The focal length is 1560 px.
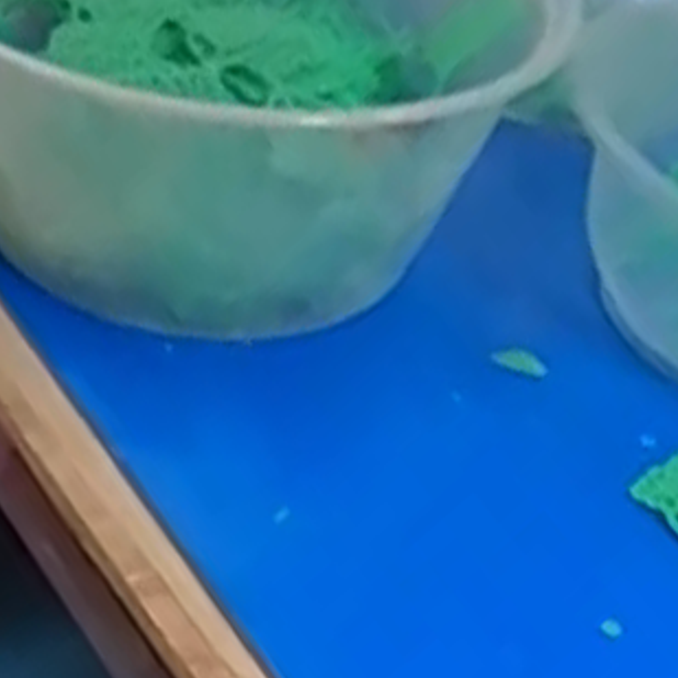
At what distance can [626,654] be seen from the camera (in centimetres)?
32.5

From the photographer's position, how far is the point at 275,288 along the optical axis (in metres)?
0.375

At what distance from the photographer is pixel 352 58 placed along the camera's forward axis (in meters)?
0.418

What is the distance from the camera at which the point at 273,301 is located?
0.378 metres

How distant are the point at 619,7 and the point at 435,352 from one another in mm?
106

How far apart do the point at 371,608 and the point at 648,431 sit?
0.086m

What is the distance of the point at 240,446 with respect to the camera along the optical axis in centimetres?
37.5

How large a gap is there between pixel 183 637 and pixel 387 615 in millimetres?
52

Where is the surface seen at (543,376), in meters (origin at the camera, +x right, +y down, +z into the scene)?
(0.051, 0.009, 0.394)

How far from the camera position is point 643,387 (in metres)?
0.396

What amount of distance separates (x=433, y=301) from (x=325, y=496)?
6.7cm

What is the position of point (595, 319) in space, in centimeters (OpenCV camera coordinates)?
(6.7, -0.5, 41.3)

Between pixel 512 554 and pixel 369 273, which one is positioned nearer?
pixel 512 554

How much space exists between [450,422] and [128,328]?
0.081 m

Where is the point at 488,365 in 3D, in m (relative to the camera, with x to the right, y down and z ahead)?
(0.037, 0.007, 0.390)

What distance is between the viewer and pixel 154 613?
0.316 metres

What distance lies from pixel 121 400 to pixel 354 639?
0.296 ft

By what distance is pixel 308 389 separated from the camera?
381mm

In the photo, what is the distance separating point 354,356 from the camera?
38.7 centimetres

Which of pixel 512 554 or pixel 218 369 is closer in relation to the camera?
pixel 512 554
